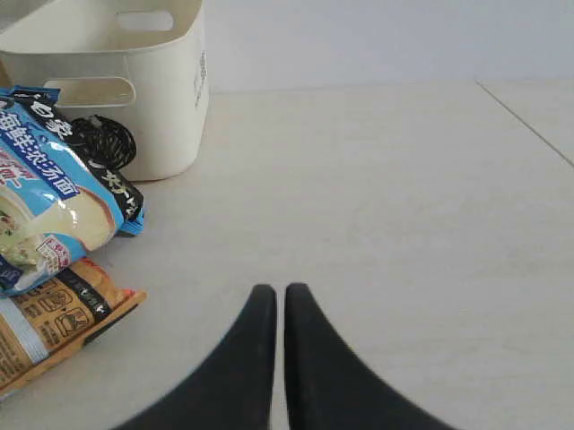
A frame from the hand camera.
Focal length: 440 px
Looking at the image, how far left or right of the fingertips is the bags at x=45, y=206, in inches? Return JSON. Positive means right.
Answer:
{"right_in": -6.6}
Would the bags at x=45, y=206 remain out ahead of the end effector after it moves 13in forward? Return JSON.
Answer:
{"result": false}
